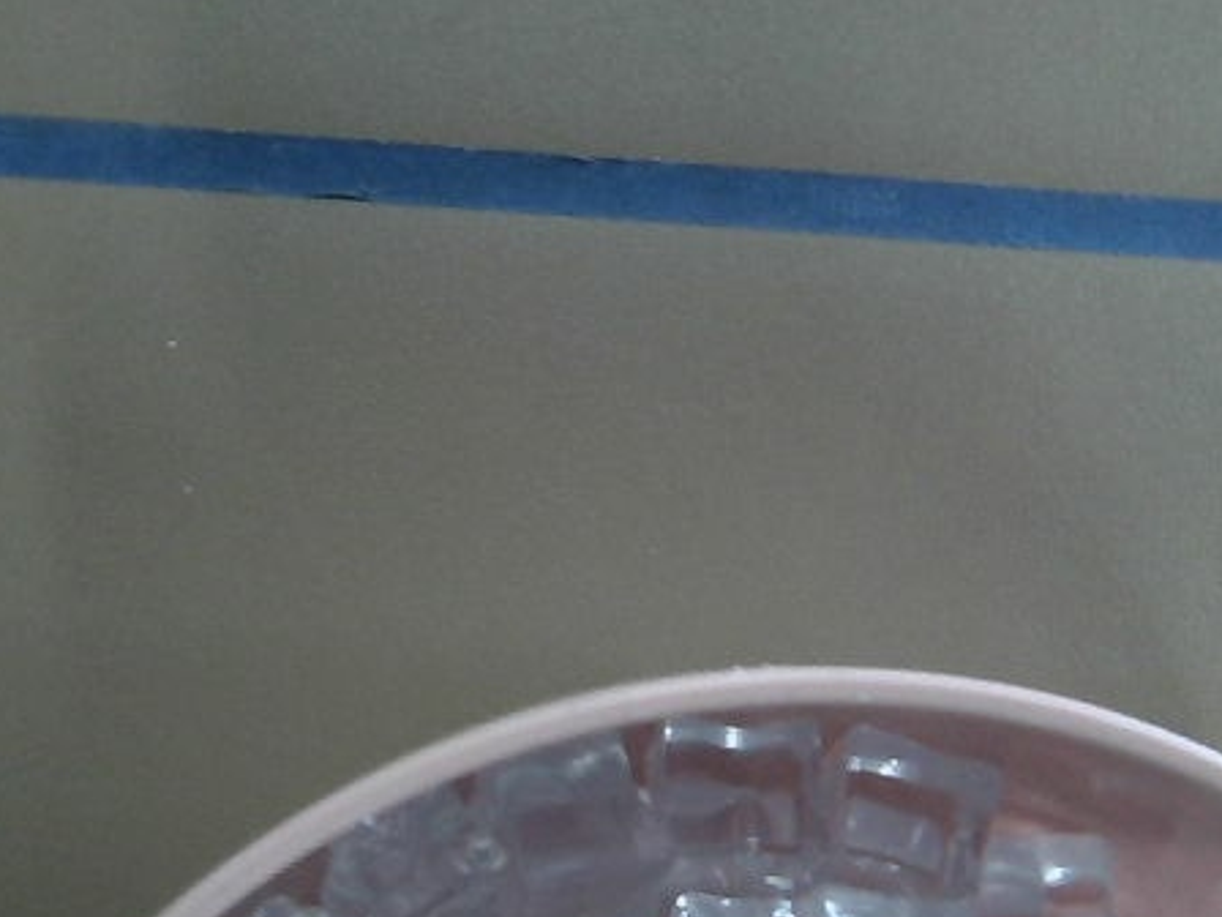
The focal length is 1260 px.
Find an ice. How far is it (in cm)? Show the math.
Position in the image: (912, 806)
Opposite edges: (820, 794), (980, 838)
Span in pixels = √((980 - 820)² + (838 - 794)²) = 166 px
Actual span ≈ 2.4 cm
Depth = focal length × actual span / span in pixels = 1260 × 2.4 / 166 = 18.2 cm
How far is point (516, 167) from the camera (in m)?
0.215
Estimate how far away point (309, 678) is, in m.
0.224
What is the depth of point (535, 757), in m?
0.174
